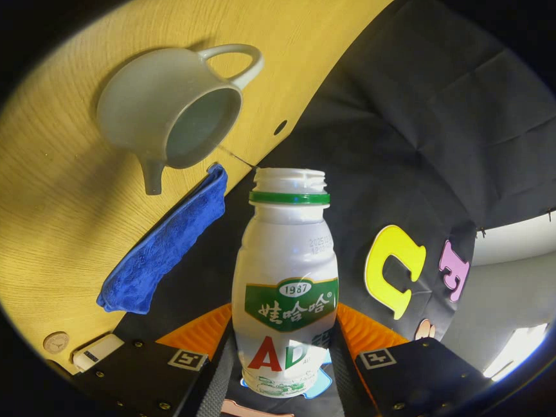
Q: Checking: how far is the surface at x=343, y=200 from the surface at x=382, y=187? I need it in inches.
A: 6.7in
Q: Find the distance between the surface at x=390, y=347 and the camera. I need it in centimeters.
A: 5.7cm
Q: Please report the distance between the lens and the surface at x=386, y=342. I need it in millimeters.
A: 67mm
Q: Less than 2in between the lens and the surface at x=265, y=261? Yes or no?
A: no
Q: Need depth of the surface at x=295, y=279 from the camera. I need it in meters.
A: 0.075m
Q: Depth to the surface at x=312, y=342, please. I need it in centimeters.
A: 8.0cm
